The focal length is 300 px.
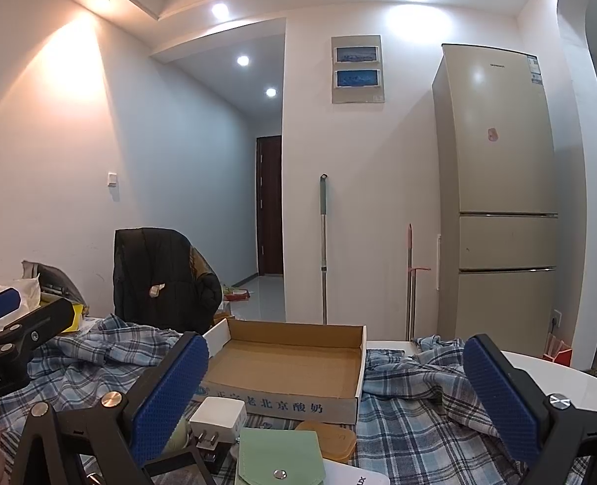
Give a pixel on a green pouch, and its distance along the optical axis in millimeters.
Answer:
(279, 470), 189 millimeters

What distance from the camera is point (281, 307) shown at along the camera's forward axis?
3.066m

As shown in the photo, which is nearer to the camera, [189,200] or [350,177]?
[350,177]

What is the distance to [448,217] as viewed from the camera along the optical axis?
1.372 metres

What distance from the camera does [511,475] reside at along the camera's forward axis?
0.496ft

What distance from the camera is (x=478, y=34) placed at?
1.420 meters

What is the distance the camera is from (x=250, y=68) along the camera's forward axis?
2743 millimetres

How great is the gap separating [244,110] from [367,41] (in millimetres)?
2786

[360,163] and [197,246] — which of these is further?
[197,246]

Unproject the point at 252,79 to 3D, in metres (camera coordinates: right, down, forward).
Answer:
(-0.558, -1.814, 3.030)

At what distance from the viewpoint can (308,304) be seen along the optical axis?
6.087ft

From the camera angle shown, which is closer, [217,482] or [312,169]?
[217,482]

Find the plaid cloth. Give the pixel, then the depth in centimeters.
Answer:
(433, 450), 22.0 centimeters

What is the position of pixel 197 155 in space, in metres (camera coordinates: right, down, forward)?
(-1.118, -0.940, 3.101)

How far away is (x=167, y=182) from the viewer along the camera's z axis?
260.5 cm

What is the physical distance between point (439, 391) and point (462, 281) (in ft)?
3.401

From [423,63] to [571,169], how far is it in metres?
1.110

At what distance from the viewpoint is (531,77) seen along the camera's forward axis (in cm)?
96.3

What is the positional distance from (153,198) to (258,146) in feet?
8.396
